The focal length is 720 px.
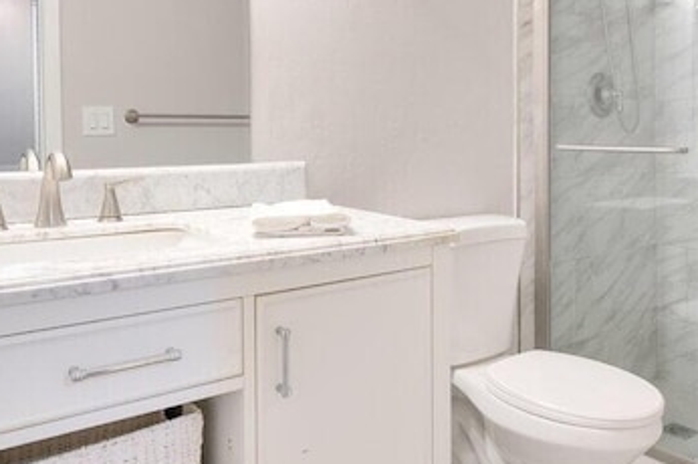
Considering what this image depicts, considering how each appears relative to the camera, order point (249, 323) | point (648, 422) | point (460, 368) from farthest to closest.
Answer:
point (460, 368), point (648, 422), point (249, 323)

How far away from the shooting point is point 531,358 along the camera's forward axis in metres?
1.93

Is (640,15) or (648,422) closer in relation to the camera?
(648,422)

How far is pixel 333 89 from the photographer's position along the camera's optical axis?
1.93 m

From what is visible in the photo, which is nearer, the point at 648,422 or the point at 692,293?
the point at 648,422

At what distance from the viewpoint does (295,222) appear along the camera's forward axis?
4.37ft

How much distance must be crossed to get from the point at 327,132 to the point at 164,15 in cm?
50

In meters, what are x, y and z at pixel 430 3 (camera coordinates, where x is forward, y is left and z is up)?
(2.11, -0.24, 0.68)

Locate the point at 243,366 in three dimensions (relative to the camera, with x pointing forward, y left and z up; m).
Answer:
(1.18, 0.17, -0.22)

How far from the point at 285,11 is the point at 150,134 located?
1.56 ft

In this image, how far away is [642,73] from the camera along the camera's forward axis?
7.64 ft

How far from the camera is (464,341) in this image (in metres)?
1.97

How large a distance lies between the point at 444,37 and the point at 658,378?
4.35ft

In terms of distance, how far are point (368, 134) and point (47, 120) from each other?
2.69 ft

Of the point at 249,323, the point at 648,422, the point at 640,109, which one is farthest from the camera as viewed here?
the point at 640,109

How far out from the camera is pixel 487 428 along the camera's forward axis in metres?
1.97

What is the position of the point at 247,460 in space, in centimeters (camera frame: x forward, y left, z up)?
(120, 17, -38)

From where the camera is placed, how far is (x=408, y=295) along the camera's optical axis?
136 cm

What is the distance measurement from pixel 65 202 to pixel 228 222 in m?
0.35

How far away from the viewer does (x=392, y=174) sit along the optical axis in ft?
6.78

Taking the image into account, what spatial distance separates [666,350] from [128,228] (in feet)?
5.86

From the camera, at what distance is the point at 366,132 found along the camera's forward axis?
6.58ft

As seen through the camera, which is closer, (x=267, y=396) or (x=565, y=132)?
(x=267, y=396)
